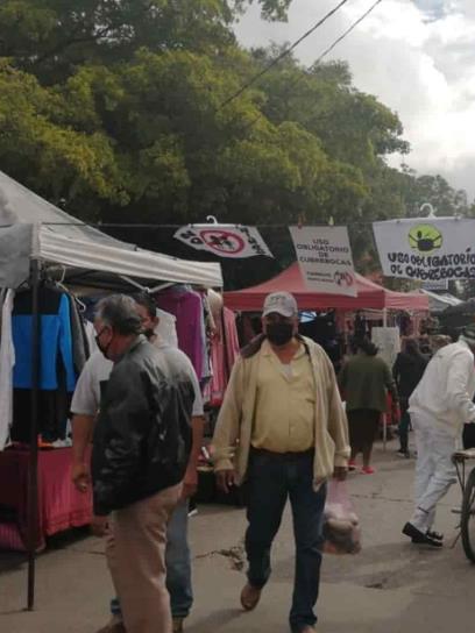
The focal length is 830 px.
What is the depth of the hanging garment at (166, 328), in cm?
720.7
